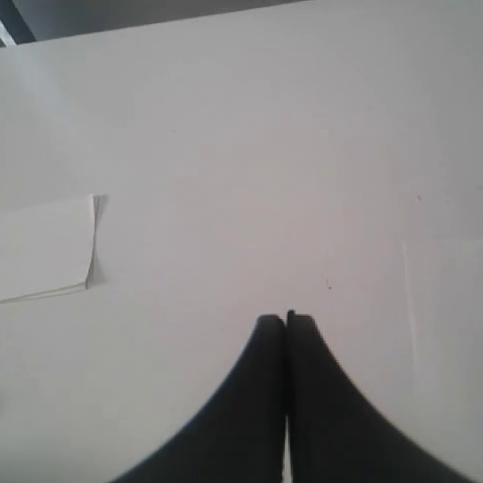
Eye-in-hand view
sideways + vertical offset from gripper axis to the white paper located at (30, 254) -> 23.8 cm left / 12.7 cm down
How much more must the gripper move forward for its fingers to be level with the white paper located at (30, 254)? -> approx. 33.3 cm
